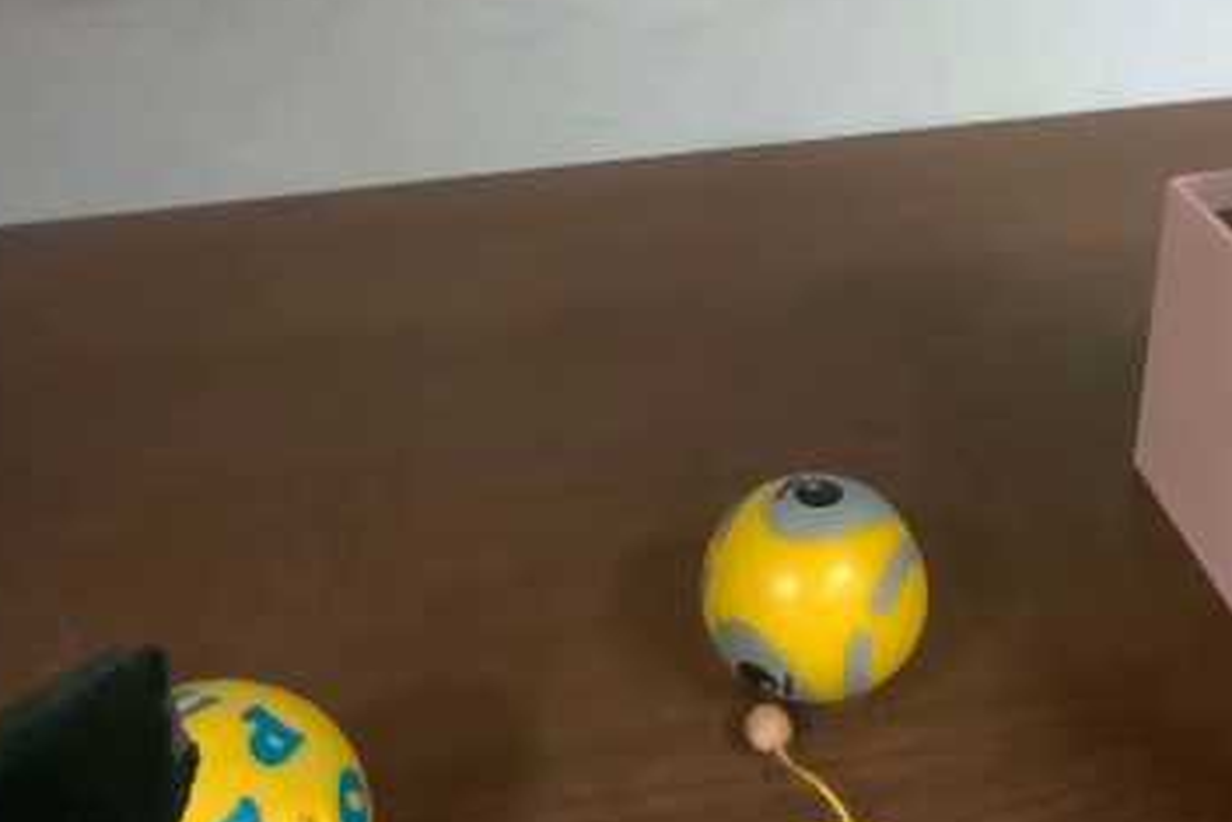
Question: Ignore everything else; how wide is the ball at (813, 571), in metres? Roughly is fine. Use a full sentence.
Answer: The ball at (813, 571) is approximately 0.05 m in width.

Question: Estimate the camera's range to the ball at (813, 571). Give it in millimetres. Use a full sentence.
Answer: The ball at (813, 571) is at a depth of 270 mm.

